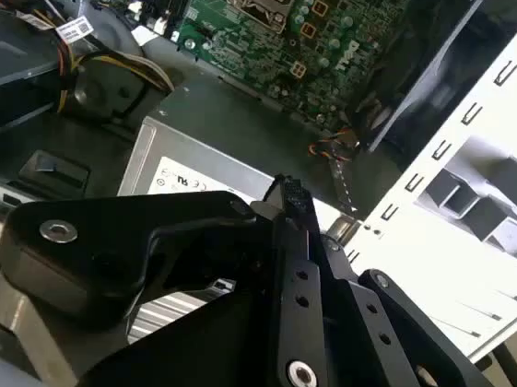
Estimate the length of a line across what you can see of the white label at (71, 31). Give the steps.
Actual size: about 2.4 cm
Edge pixels: (61, 37), (89, 23)
Size in the image = sqrt((89 - 61)^2 + (37 - 23)^2) = 31 px
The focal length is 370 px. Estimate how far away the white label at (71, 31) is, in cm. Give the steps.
Depth = focal length * actual size / size in the image = 370 * 2.4 / 31 = 28.6 cm
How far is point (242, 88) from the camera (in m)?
0.334
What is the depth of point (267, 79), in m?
0.326
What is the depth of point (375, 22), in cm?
30.1
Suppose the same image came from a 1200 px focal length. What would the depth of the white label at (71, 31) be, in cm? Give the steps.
Depth = focal length * actual size / size in the image = 1200 * 2.4 / 31 = 92.9 cm
